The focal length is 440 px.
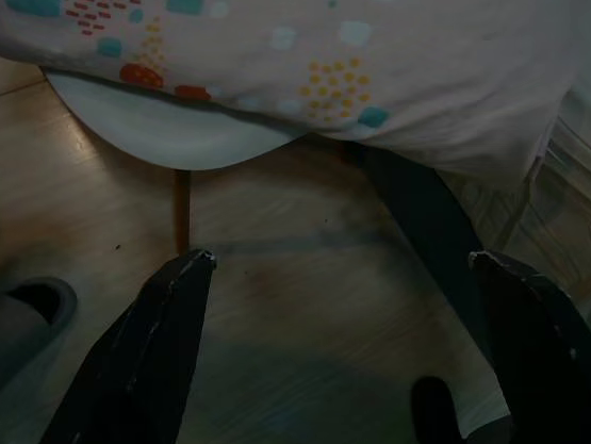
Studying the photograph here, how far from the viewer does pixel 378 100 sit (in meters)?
0.369

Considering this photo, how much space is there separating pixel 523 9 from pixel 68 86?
0.412 meters

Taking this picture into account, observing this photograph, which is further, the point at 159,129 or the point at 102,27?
the point at 159,129

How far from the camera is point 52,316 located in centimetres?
65.8

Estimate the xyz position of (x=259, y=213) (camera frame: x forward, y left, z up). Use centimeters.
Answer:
(82.0, 6.8, 1.6)

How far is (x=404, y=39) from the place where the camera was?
0.349 metres

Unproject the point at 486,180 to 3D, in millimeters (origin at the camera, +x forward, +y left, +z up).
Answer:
(446, -199, 43)

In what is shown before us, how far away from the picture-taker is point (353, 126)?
38.6 cm

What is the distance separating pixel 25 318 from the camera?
0.625 meters

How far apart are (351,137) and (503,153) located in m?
0.150

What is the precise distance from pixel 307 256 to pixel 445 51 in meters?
0.504

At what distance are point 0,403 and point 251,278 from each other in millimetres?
404

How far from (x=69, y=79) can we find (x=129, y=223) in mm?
399

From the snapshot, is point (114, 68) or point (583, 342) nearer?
point (583, 342)

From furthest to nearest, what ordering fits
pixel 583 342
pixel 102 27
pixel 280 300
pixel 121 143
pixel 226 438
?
pixel 280 300 → pixel 226 438 → pixel 121 143 → pixel 102 27 → pixel 583 342

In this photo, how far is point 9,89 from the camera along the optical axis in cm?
83.8

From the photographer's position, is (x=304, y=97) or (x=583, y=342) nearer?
(x=583, y=342)

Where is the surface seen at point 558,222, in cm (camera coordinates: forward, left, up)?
(49.0, -30.4, 0.0)

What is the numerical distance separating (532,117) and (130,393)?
0.437 metres

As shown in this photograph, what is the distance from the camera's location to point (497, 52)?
0.368 metres

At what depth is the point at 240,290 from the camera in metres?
0.756

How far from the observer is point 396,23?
34.5cm

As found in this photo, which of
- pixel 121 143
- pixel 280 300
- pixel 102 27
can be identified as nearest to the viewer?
pixel 102 27
